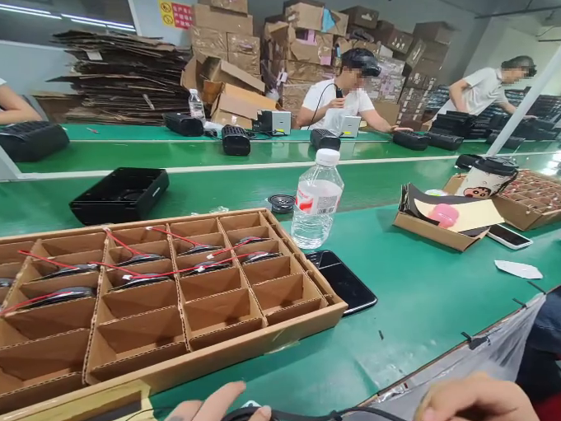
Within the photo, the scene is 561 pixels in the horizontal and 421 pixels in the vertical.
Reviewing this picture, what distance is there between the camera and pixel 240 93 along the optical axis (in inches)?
113.74

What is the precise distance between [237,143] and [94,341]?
0.876 m

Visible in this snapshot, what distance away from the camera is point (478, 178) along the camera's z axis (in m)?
0.561

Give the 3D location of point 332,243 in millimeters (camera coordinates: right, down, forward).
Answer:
(104, 85, 485)

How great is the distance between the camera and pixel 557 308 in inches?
21.25

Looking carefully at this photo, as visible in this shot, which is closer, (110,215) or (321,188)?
(321,188)

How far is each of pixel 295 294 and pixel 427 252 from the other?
1.007 ft

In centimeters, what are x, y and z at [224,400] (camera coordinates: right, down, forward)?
(-4.1, 18.7, 18.1)

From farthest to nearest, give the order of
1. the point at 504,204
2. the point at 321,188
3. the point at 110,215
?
the point at 504,204, the point at 110,215, the point at 321,188

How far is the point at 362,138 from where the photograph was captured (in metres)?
1.549

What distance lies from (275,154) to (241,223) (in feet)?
3.584

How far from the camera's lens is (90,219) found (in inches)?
19.55

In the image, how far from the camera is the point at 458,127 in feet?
5.635

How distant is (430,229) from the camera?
0.488m

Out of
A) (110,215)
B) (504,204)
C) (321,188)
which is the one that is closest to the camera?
(321,188)

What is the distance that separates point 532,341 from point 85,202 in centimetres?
110.0

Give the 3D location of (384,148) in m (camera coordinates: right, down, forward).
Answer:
(0.648, -0.501, 1.553)

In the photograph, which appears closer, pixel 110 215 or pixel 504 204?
pixel 110 215

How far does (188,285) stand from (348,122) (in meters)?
1.506

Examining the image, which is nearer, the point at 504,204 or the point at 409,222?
the point at 409,222

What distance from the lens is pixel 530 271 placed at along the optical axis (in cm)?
41.9

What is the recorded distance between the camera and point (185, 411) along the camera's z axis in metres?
0.170

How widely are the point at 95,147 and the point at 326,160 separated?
1003mm
